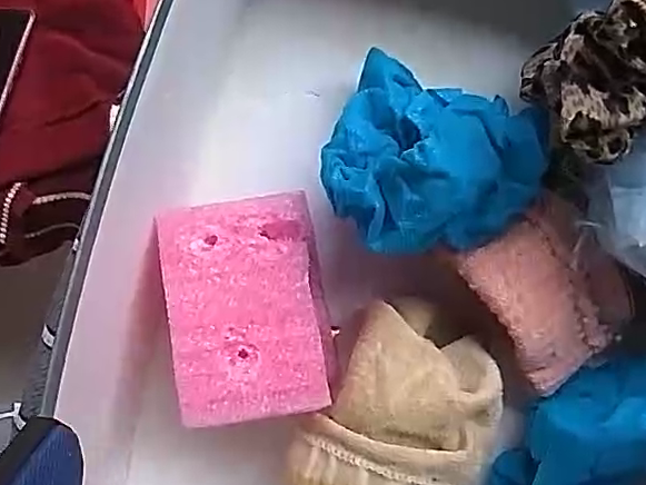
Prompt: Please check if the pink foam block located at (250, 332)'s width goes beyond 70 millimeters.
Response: No.

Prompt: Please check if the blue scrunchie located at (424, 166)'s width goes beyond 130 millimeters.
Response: No.

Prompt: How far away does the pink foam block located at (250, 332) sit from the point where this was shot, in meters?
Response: 0.208 meters.

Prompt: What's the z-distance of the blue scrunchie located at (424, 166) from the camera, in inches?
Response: 7.2 inches.

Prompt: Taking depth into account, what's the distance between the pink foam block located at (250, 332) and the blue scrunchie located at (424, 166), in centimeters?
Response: 7.5 centimeters.

